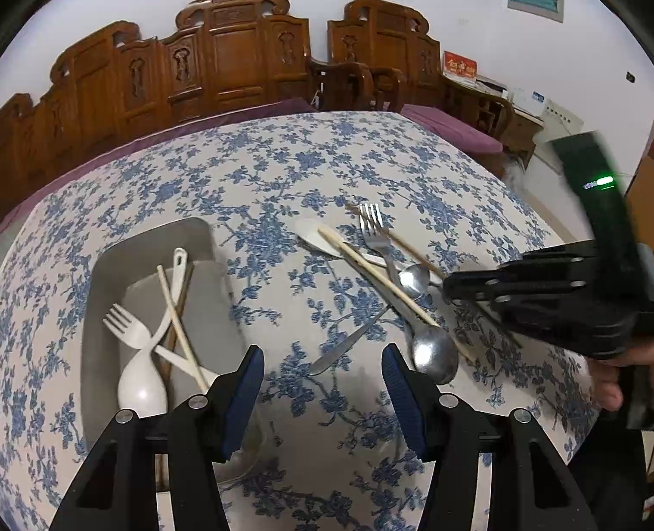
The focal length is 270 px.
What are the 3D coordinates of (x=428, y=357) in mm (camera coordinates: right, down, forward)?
(77, 68, 180)

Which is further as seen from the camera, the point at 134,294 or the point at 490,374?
the point at 134,294

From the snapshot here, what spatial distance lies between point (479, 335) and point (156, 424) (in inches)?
9.67

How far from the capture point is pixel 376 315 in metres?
0.220

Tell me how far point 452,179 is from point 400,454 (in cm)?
41.7

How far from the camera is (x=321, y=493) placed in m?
0.124

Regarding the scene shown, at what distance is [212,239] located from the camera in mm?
222

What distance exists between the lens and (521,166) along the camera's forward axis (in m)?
1.315

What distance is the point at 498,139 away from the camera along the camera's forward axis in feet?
3.296

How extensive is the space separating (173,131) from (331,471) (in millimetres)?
1185

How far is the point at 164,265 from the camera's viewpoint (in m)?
0.231

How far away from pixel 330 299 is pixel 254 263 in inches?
3.27

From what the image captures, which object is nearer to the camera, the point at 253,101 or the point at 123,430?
the point at 123,430

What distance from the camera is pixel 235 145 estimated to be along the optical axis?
0.446m

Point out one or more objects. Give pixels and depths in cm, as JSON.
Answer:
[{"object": "white fork", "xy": [123, 324], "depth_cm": 17.4}, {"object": "white spoon", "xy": [145, 378], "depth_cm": 14.2}, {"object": "grey tray", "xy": [151, 245], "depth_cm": 21.0}, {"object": "blue-flowered cloth", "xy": [280, 162], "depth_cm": 39.4}]

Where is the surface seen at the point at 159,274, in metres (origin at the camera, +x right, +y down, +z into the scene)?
(-0.164, 0.007, 0.222)

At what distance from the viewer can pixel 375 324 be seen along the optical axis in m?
0.214

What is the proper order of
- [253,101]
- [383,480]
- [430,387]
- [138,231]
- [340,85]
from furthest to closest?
1. [253,101]
2. [340,85]
3. [138,231]
4. [383,480]
5. [430,387]
